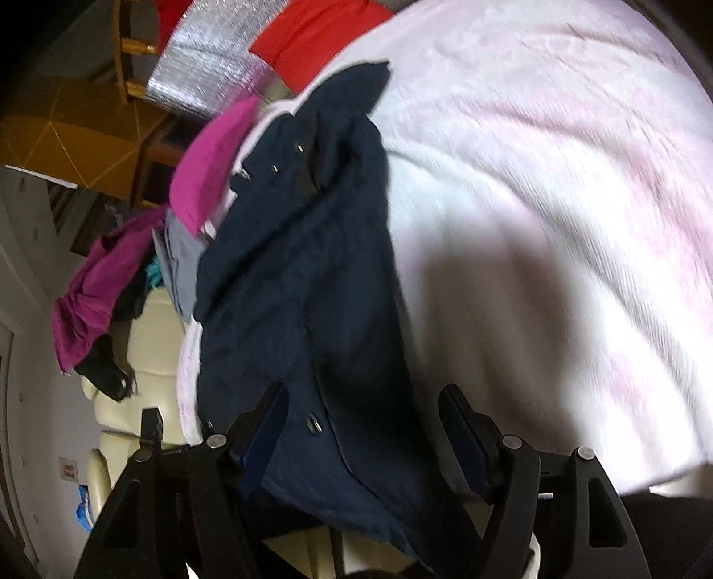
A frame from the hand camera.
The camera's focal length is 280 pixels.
Question: Is the surface at (x=584, y=420) in excess of 200 mm from the lens? Write 1 for yes and 0 for no.
Answer: 0

Question: Is the surface at (x=424, y=186) in excess of 70 mm from the lens? Write 1 for yes and 0 for no.
Answer: 1

Question: Is the surface at (x=351, y=384) in excess of 200 mm from the lens? Write 1 for yes and 0 for no.
Answer: 0

Question: Is the surface at (x=163, y=184) in excess of 500 mm from the lens? Write 1 for yes and 0 for no.
Answer: 1

Question: Is the surface at (x=284, y=303) in excess of 310 mm from the lens? Write 1 for yes and 0 for no.
Answer: 0

Question: Is the surface at (x=476, y=225) in excess of 90 mm from the lens? Write 1 for yes and 0 for no.
Answer: 1

